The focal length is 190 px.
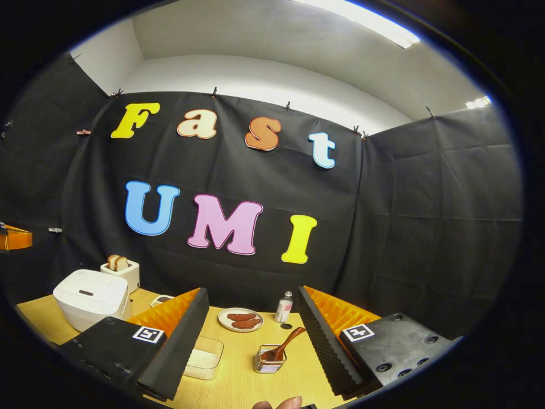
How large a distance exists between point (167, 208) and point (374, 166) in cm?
145.2

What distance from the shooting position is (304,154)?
1.143 metres

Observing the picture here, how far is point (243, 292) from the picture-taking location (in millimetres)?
876

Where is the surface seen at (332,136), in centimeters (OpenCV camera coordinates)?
(48.6, -59.9, 128.7)

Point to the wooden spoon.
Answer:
(286, 342)

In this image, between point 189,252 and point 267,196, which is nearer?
point 189,252

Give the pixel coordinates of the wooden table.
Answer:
[240,389]

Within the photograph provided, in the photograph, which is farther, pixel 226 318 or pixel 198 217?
pixel 198 217

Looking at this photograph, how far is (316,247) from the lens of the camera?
1038 mm

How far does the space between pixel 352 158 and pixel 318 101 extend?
0.687 metres

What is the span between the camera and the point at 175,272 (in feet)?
2.657

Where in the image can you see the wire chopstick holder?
(269, 360)

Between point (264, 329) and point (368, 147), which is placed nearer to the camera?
point (264, 329)

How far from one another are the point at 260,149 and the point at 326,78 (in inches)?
64.90

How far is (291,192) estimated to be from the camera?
105.1 cm

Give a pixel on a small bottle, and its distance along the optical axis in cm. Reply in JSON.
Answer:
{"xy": [284, 308], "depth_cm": 67.3}

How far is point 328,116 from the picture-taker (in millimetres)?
1398

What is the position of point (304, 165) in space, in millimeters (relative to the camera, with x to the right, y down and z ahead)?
(208, -283, 1123)

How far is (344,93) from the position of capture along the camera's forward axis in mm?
1619

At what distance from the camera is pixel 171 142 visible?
0.878m

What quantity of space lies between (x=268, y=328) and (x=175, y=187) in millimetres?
909
